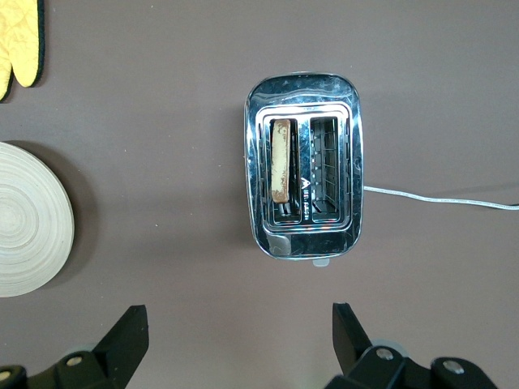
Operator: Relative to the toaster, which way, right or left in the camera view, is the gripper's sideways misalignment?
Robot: Left.
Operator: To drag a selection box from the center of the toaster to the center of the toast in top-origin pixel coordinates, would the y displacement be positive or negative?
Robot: Negative.
